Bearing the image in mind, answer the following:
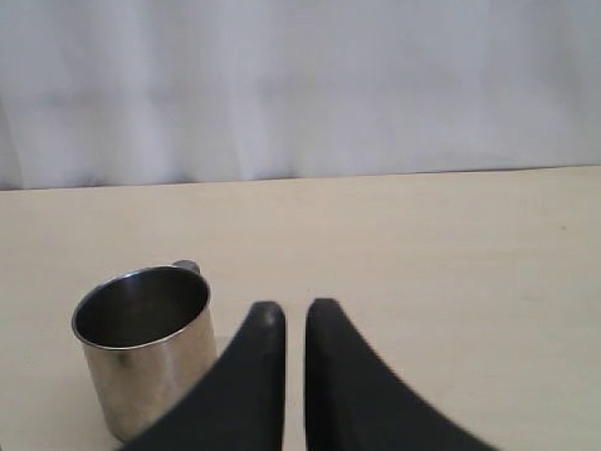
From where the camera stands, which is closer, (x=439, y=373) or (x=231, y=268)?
(x=439, y=373)

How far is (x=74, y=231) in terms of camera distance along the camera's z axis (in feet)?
2.086

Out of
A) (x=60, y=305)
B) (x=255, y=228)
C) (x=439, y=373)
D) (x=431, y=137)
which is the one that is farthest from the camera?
(x=431, y=137)

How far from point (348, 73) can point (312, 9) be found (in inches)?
3.05

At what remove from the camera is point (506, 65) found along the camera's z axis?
64.7 centimetres

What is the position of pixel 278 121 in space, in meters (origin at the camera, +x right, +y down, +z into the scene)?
(-0.025, -0.117, 0.690)

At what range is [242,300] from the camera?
0.508 metres

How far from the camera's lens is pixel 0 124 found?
705mm

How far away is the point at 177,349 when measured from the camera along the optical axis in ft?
1.139

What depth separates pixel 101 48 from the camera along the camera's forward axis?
0.652m

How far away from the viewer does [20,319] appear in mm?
505

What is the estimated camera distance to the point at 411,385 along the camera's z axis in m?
0.413

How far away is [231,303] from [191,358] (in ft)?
0.490

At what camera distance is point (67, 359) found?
45.6cm

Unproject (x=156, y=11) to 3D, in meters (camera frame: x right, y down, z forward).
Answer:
(-0.148, -0.221, 0.629)

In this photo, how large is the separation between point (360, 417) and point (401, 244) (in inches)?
19.84

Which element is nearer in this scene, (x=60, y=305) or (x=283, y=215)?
(x=60, y=305)

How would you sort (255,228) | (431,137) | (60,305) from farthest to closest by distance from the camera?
(431,137) → (255,228) → (60,305)

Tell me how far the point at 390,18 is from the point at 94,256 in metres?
0.376

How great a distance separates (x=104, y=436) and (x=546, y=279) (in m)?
0.353

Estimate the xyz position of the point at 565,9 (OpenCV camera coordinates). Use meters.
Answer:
(0.257, -0.211, 0.614)

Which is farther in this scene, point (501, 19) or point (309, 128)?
point (309, 128)
